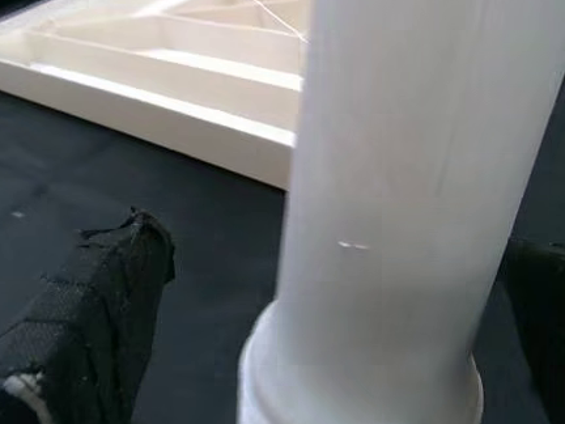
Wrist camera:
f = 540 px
[INFO] pixel (383, 241) distance from viewpoint: 7.6 centimetres
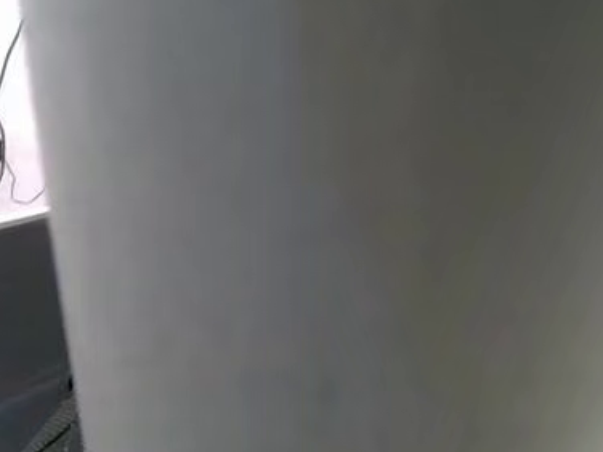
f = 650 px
[INFO] pixel (473, 218) distance from viewpoint: 4.4 centimetres
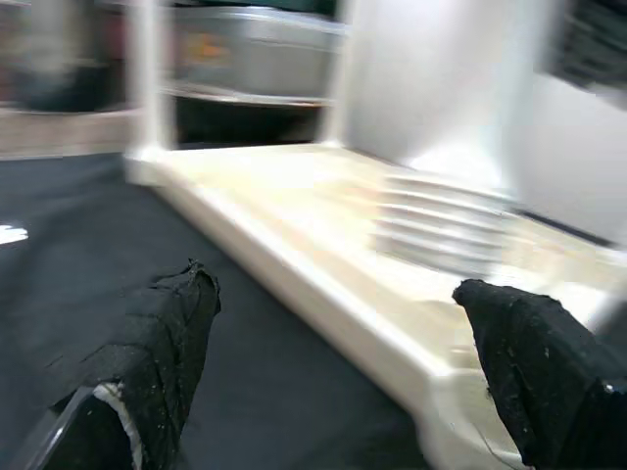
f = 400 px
[INFO] pixel (458, 302) distance from viewpoint: 10.3 centimetres
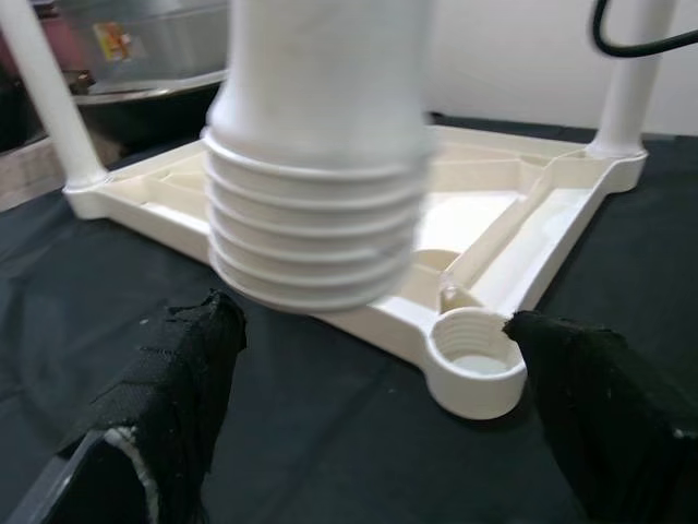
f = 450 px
[INFO] pixel (81, 376) distance from viewpoint: 28.9 centimetres
